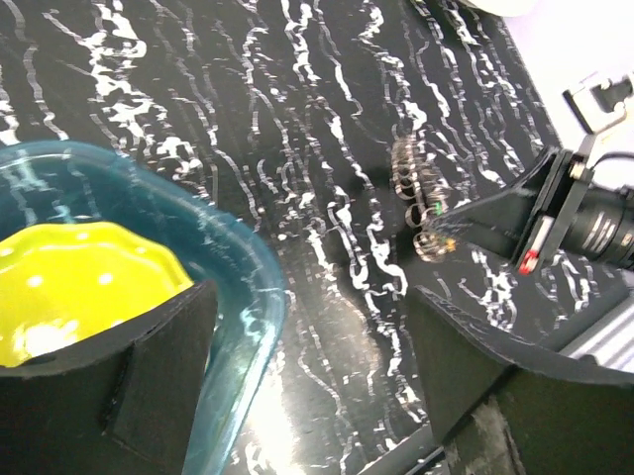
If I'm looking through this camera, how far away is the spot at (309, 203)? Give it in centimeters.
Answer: 43.5
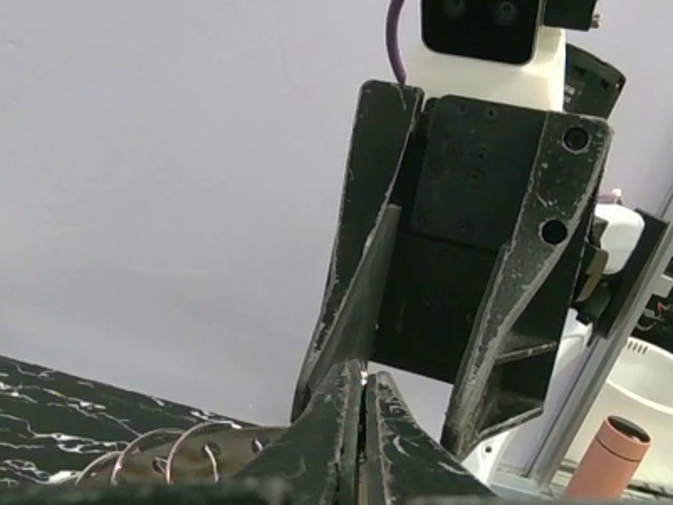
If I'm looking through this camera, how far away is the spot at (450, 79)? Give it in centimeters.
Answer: 24.3
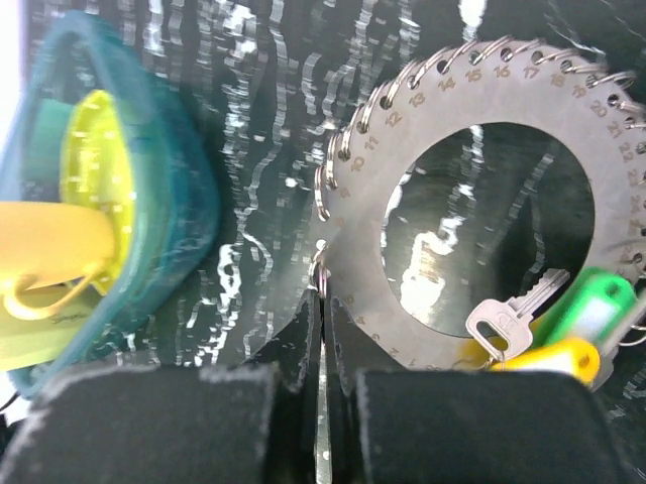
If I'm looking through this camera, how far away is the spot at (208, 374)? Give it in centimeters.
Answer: 3.5
